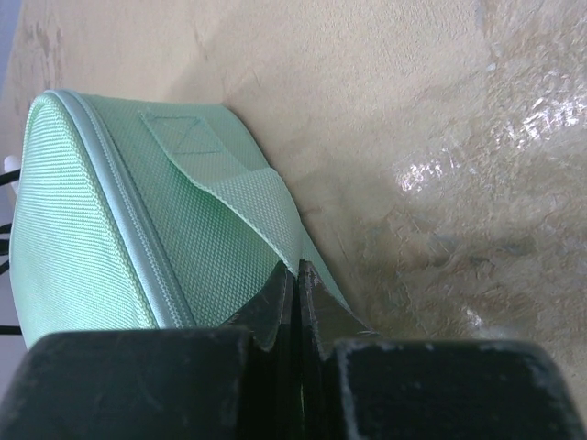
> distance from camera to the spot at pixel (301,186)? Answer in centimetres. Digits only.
19.0
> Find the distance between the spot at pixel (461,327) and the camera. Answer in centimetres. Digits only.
14.5
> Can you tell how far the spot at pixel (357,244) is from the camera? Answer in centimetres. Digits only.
17.3
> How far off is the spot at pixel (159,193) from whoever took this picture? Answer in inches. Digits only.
5.6
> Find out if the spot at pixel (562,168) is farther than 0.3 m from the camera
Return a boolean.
false
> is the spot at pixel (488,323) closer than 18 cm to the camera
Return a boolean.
true
